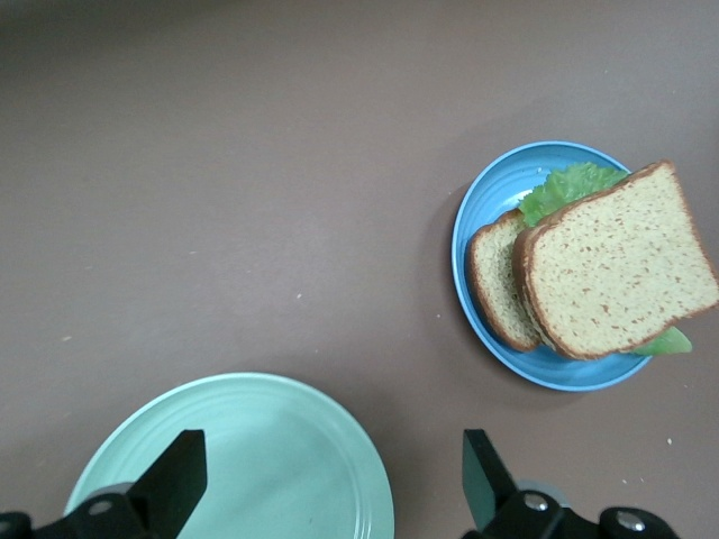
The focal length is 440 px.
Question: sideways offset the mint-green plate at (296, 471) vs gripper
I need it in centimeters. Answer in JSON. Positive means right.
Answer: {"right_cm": -3.6}

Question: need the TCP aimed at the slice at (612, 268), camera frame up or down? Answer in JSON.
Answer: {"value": "up"}

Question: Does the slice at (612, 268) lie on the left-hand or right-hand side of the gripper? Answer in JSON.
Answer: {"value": "right"}

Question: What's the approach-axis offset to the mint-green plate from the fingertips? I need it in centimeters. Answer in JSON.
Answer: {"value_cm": 12.2}

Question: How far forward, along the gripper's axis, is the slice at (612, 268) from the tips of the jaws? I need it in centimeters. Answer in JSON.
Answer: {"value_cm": 14.5}

